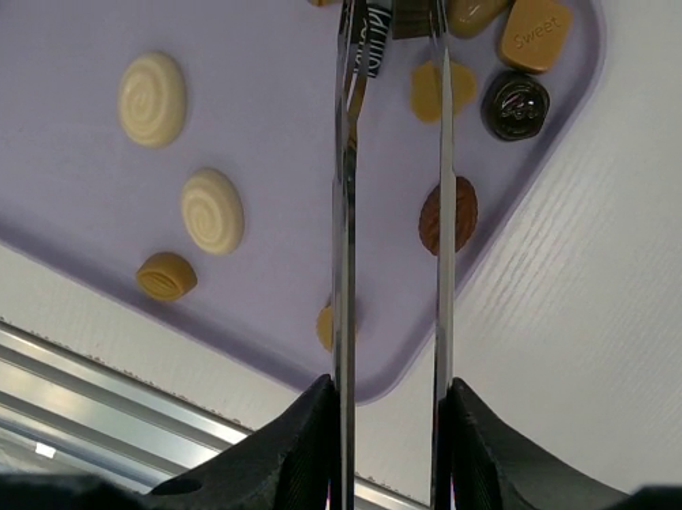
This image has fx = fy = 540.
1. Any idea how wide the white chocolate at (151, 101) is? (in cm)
~3 cm
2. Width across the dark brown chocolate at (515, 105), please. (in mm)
~26 mm
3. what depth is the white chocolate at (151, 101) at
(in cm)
~22 cm
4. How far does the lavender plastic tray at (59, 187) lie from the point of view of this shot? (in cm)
~25 cm
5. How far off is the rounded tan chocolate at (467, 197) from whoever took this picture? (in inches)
~9 in
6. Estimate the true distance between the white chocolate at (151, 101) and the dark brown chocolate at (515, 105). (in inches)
~6 in
